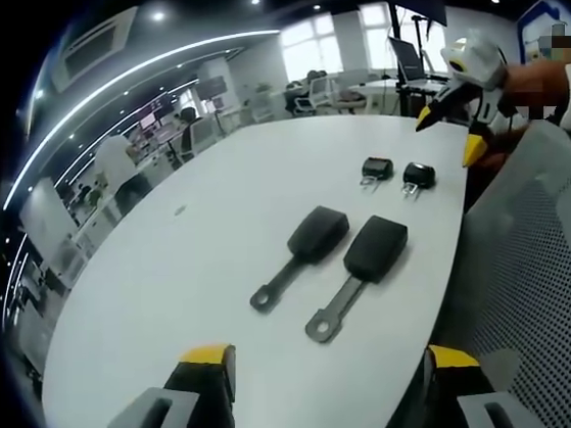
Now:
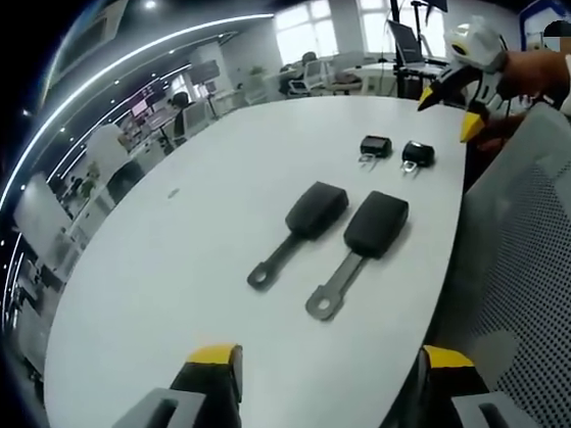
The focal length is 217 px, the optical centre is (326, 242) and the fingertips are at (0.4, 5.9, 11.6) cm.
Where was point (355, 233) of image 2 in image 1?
[355, 258]
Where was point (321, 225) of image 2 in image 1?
[322, 249]
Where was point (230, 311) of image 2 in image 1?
[232, 330]
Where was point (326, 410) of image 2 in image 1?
[323, 426]
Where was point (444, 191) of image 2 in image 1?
[444, 213]
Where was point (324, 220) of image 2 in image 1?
[325, 244]
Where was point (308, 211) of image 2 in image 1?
[310, 236]
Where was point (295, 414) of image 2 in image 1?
out of view
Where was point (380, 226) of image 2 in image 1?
[379, 251]
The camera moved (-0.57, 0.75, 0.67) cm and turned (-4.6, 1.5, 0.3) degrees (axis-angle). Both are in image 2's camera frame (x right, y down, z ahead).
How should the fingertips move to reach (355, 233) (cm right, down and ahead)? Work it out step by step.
Match in image 1: (355, 258)
Lens distortion: small
Corrected for the turn = (355, 258) rotated by (4.6, -1.5, -0.3) degrees = (349, 240)
Shift in y = 240 - 233 = 7 px, too small to triangulate
Depth ≈ 22.0 cm
Right of the camera = (x - centre x) · depth / focal length = (355 - 326) · 22.0 / 217 = 2.9 cm
Down from the camera = (y - centre y) · depth / focal length = (233 - 242) · 22.0 / 217 = -0.9 cm
Offset = (right, down, depth) - fingertips = (2.9, -0.9, 22.0) - (0.4, 5.9, 11.6) = (2.5, -6.8, 10.4) cm
Between the fingers? no
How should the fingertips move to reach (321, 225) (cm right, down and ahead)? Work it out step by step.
Match in image 1: (322, 249)
Lens distortion: small
Corrected for the turn = (322, 249) rotated by (4.6, -1.5, -0.3) degrees = (316, 232)
Shift in y = 232 - 225 = 7 px, too small to triangulate
Depth ≈ 25.2 cm
Right of the camera = (x - centre x) · depth / focal length = (321 - 326) · 25.2 / 217 = -0.6 cm
Down from the camera = (y - centre y) · depth / focal length = (225 - 242) · 25.2 / 217 = -2.0 cm
Offset = (right, down, depth) - fingertips = (-0.6, -2.0, 25.2) - (0.4, 5.9, 11.6) = (-1.0, -7.9, 13.6) cm
Between the fingers? no
